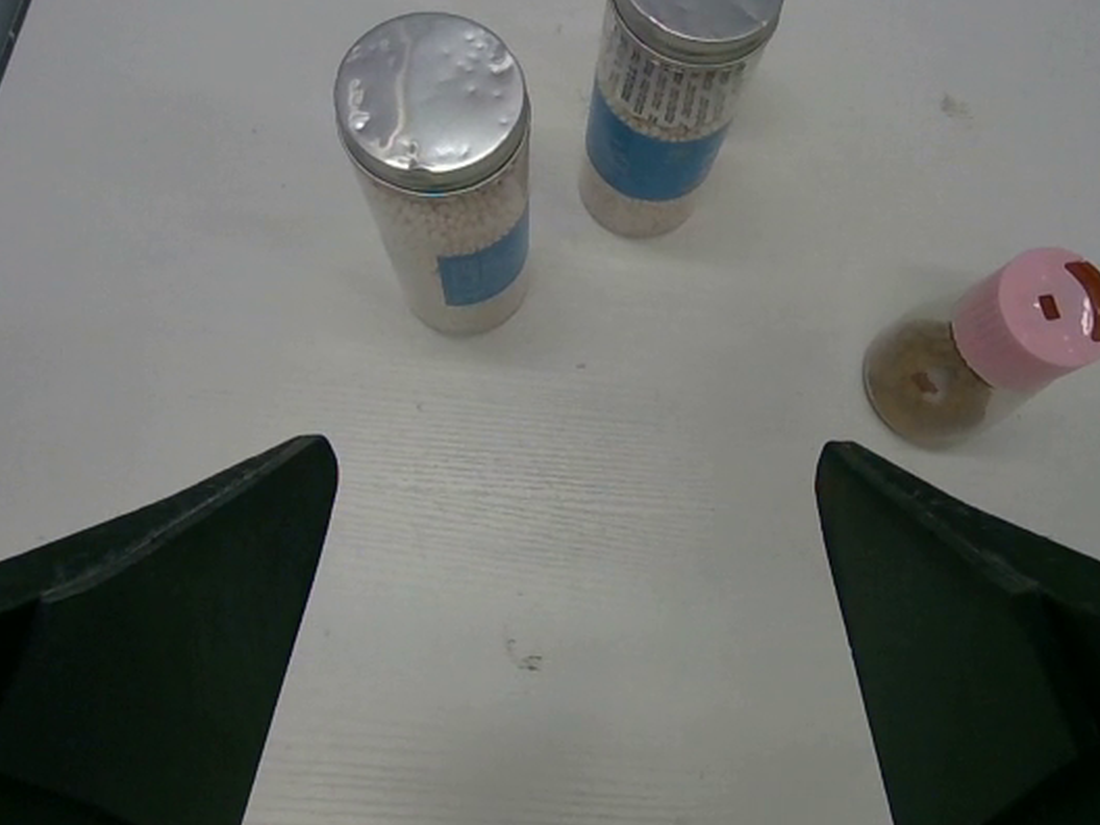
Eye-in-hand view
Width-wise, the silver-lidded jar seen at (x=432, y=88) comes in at 5cm.
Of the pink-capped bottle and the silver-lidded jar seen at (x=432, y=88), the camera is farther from the pink-capped bottle.
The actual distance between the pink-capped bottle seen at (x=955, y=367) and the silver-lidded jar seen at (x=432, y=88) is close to 22cm.
